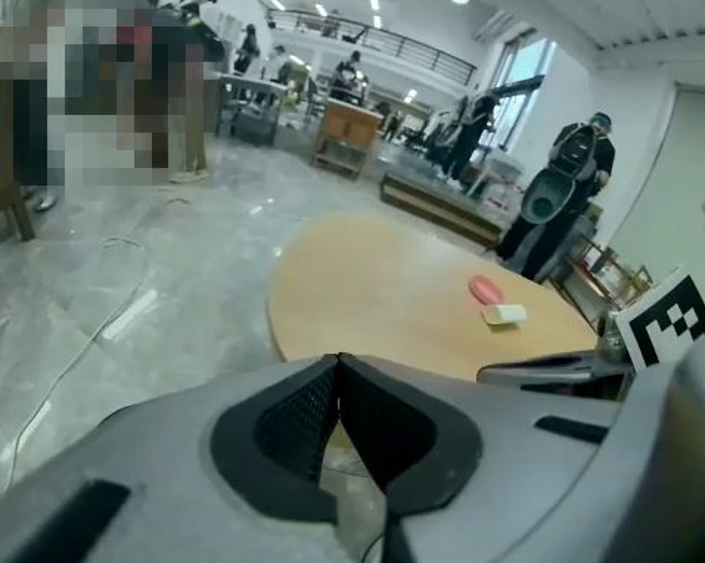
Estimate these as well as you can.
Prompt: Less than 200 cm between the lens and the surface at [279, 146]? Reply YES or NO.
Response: NO

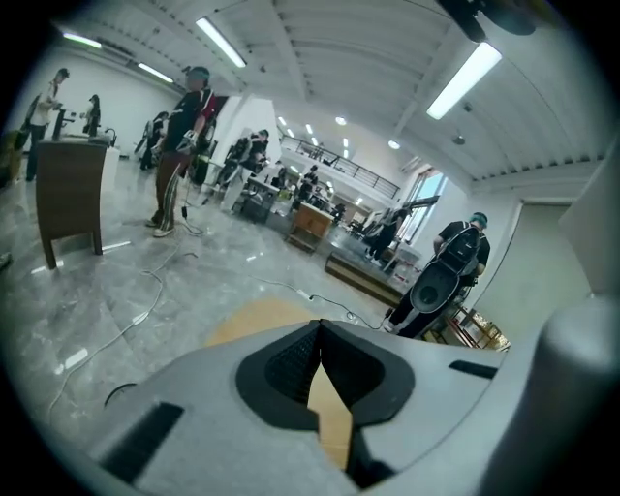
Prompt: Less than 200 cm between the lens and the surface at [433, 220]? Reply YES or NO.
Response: NO

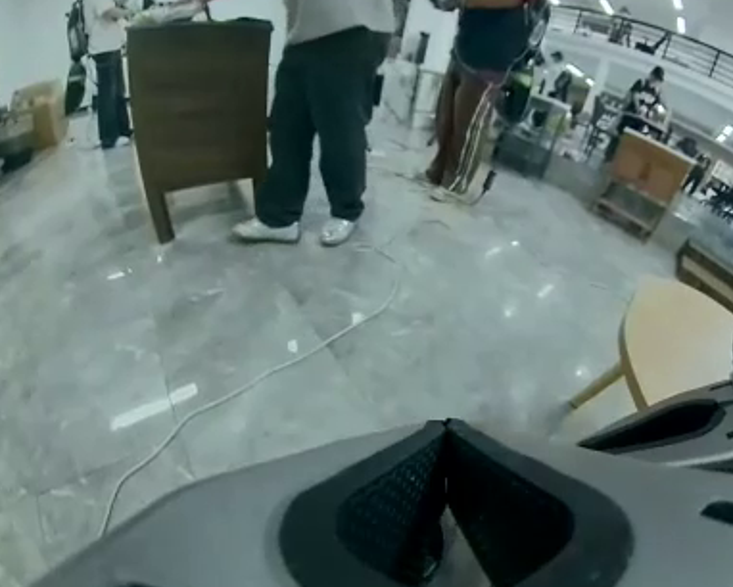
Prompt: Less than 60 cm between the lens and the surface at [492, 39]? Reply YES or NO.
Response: NO

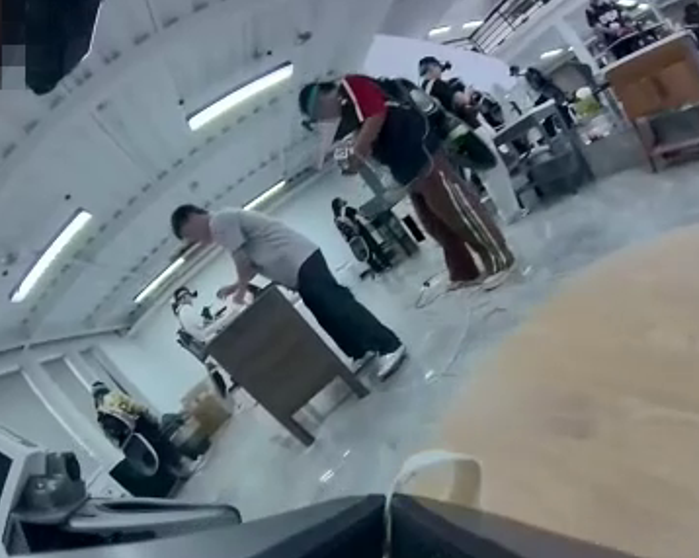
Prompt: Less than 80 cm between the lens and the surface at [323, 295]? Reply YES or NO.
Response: NO

